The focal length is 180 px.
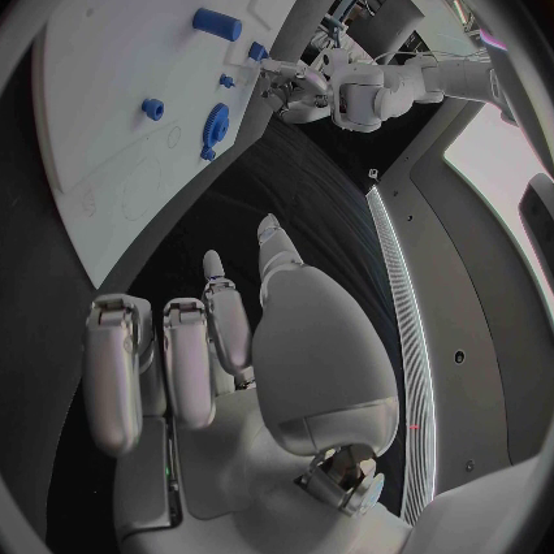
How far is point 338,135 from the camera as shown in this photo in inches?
100.94

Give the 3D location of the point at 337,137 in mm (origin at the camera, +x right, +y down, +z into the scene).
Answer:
(1063, -1916, 2578)

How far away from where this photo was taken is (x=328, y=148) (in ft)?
8.852

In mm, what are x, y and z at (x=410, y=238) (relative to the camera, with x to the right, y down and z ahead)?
(1527, -362, 1675)

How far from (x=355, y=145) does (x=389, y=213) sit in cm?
120.4

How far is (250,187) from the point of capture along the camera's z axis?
0.921 meters

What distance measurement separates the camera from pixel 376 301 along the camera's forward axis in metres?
1.255

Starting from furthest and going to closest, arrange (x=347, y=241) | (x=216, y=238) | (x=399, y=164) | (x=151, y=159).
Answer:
1. (x=399, y=164)
2. (x=347, y=241)
3. (x=216, y=238)
4. (x=151, y=159)

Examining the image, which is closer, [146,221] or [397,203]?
[146,221]

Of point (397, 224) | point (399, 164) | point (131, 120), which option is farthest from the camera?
point (399, 164)

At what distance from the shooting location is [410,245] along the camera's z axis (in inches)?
64.34

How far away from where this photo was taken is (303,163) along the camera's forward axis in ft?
5.544

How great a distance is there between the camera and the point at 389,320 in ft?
4.190

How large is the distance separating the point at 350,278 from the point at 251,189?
771mm

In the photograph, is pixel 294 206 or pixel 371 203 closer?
pixel 294 206

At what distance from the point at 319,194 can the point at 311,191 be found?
11.9cm

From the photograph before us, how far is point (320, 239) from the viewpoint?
110.4 cm

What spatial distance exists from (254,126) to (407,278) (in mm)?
1738

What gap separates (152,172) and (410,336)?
5.521 ft

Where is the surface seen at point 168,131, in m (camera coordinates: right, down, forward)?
(-0.114, -0.129, 0.143)

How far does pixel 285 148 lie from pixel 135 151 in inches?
70.13

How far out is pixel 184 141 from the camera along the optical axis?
18.3 centimetres

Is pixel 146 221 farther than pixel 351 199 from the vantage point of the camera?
No
